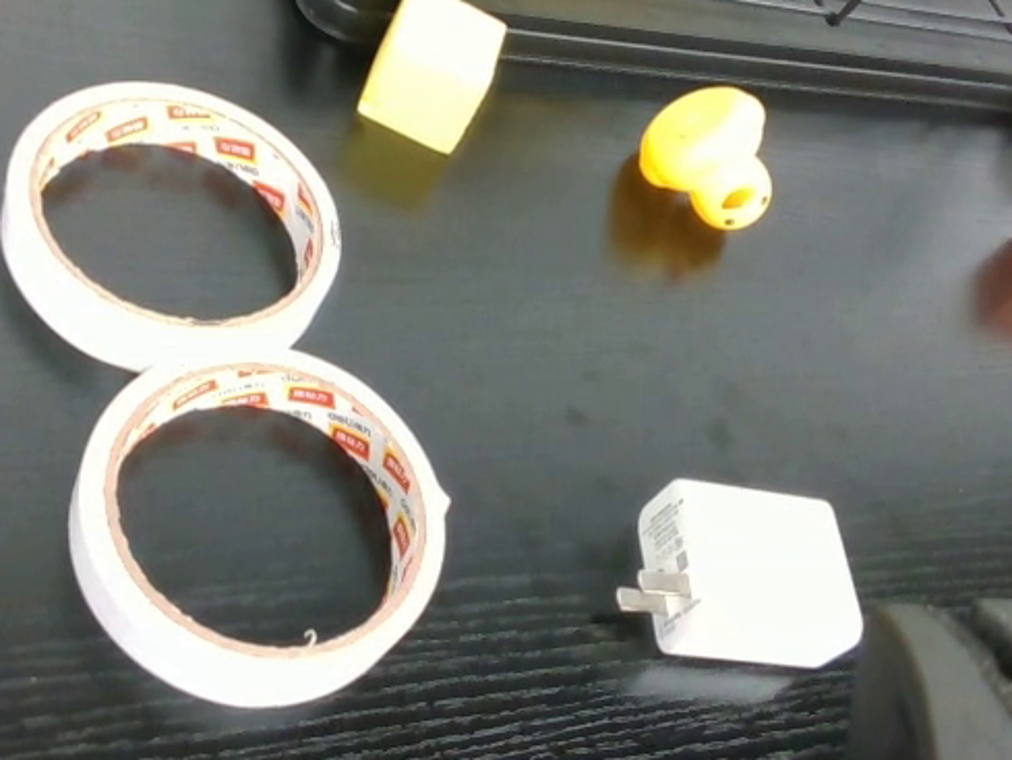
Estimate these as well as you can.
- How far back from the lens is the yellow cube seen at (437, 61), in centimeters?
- about 43.4 centimeters
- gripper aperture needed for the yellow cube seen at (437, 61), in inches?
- about 1.5 inches
